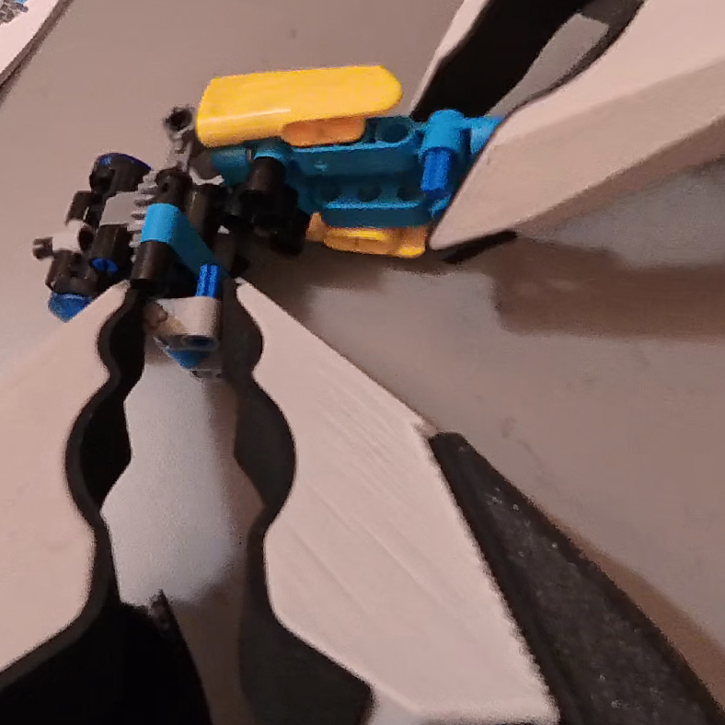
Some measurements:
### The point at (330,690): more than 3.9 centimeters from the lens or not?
Yep

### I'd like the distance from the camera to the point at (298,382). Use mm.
105 millimeters.

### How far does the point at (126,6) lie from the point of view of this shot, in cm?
About 20.1 centimeters.

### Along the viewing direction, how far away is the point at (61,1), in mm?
It's roughly 201 millimeters from the lens.

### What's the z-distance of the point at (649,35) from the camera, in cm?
Roughly 11.3 centimeters.

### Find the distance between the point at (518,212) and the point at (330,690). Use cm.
Looks like 8.6 centimeters.

